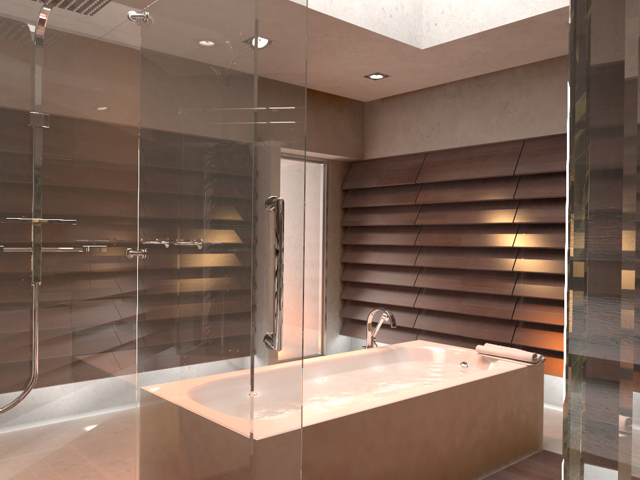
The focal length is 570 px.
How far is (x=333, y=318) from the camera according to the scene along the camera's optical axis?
19.4 ft

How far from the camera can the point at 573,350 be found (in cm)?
19

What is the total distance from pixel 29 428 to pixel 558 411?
3605 mm

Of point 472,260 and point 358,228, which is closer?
point 472,260

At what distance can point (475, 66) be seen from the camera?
14.2ft

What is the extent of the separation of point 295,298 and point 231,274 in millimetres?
186

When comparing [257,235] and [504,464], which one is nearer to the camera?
[257,235]

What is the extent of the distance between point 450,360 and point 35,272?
2.76 metres

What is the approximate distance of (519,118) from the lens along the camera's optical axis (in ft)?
14.9

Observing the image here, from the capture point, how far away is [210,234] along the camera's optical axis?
1508 millimetres

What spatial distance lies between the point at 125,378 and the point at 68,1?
942 mm

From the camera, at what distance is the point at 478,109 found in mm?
4832

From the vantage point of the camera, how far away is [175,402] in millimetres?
1484

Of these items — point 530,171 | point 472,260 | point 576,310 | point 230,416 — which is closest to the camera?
point 576,310

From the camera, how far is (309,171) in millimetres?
5728

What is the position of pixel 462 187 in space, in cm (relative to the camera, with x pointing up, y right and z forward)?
(45, 122, 493)

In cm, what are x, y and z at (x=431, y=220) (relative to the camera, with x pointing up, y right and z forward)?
(18, 100, 510)

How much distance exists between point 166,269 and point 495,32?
296cm

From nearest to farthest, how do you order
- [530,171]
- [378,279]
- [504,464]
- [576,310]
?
[576,310] → [504,464] → [530,171] → [378,279]

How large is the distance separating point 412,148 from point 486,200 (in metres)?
0.99

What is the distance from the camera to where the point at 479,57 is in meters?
4.12

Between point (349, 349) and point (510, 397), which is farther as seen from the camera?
point (349, 349)

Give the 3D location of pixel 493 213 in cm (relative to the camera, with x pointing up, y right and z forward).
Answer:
(21, 141, 467)
